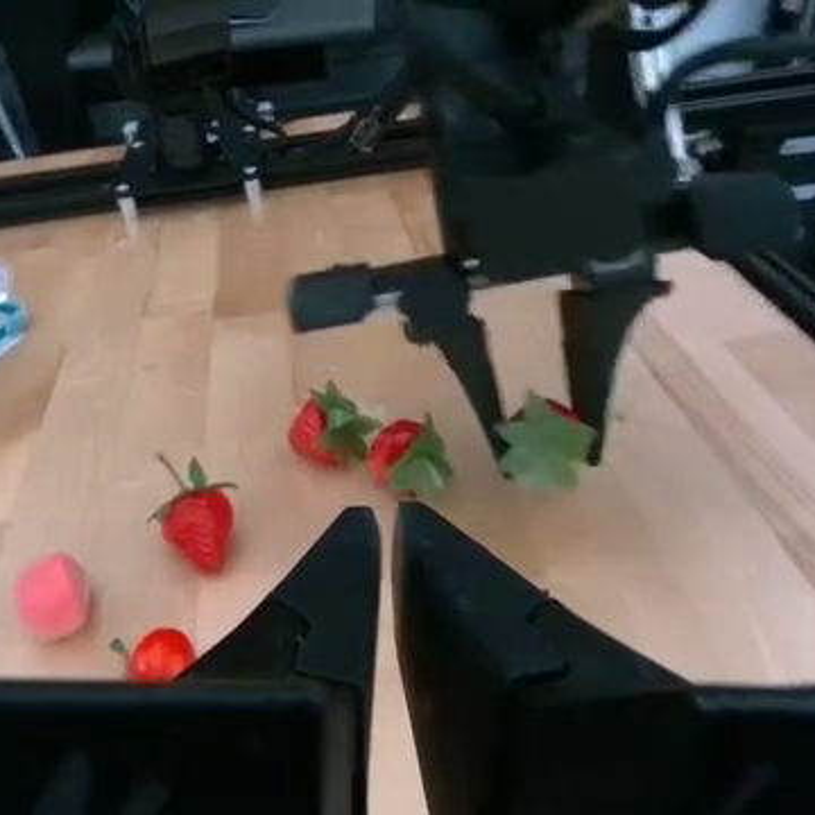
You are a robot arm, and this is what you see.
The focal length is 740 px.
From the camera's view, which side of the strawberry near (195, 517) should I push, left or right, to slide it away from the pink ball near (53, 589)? Left.
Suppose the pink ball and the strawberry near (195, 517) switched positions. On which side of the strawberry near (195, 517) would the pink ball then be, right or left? Right.
